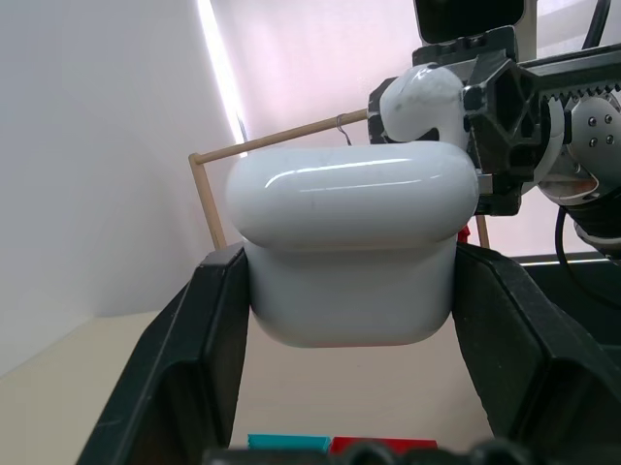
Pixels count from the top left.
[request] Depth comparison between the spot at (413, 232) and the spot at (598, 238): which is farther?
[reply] spot at (598, 238)
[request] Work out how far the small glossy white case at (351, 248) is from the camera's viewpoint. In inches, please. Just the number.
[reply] 3.1
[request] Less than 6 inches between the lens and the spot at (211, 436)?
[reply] Yes.
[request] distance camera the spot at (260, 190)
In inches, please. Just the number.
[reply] 2.9
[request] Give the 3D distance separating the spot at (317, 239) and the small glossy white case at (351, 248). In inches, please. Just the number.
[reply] 0.3
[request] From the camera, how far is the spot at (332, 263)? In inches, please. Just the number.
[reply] 3.3
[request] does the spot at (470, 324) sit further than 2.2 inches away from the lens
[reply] Yes.
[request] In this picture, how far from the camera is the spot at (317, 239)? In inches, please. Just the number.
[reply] 3.0
